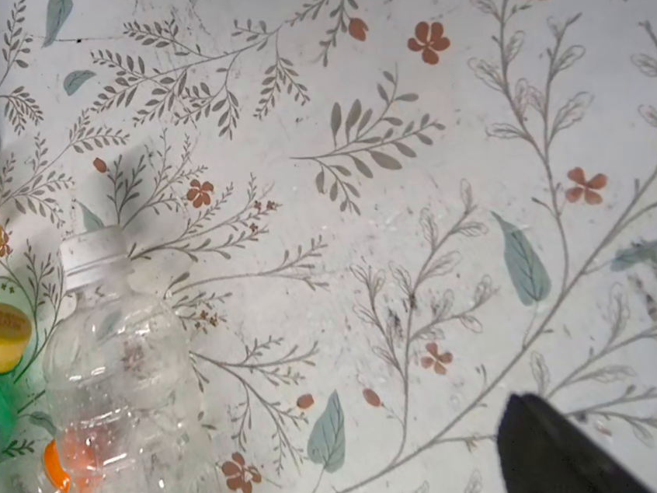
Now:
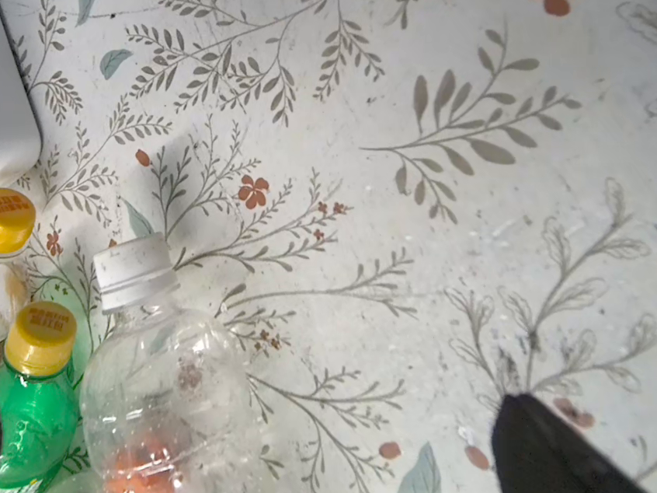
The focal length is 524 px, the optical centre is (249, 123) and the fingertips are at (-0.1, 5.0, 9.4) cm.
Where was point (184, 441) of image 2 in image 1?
[127, 417]
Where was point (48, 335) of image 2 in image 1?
[8, 334]
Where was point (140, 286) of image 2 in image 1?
[102, 268]
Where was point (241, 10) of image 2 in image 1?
[196, 44]
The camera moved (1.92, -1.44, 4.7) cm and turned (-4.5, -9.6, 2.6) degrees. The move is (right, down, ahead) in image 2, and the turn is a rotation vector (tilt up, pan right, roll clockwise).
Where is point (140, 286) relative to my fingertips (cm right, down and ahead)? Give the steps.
Match in image 1: (102, 268)
Lens distortion: small
With the camera's turn undone = (102, 268) rotated by (4.5, 9.6, -2.6) degrees = (200, 225)
Disparity in y = 225 - 286 = -61 px
Pixels from centre = 225 - 123 = 102 px
Depth = (focal length × move down - pixels from centre × move ahead) / disparity = (524 × (-1.44) - 102 × 4.7) / (-61) = (-754.56 - 479.4) / (-61) = -1233.96 / (-61) = 20.2 cm
Right of the camera ≈ -4.2 cm
Down from the camera ≈ 5.9 cm
Offset = (right, down, depth) - fingertips = (-4.2, 5.9, 20.2) - (-0.1, 5.0, 9.4) = (-4.1, 0.9, 10.8) cm
Between the fingers? no
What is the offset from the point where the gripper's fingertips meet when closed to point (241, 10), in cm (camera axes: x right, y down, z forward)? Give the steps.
Match in image 1: (196, 44)
Lens distortion: small
With the camera's turn undone = (196, 44) rotated by (4.5, 9.6, -2.6) degrees = (279, 2)
Disparity in x = 279 - 241 = 38 px
Pixels from centre = 279 - 249 = 30 px
Depth = (focal length × move right - pixels from centre × move ahead) / disparity = (524 × 1.92 - 30 × 4.7) / 38 = (1006.08 - 141) / 38 = 865.08 / 38 = 22.8 cm
Right of the camera ≈ -0.4 cm
Down from the camera ≈ -4.6 cm
Offset = (right, down, depth) - fingertips = (-0.4, -4.6, 22.8) - (-0.1, 5.0, 9.4) = (-0.3, -9.6, 13.4) cm
Between the fingers? no
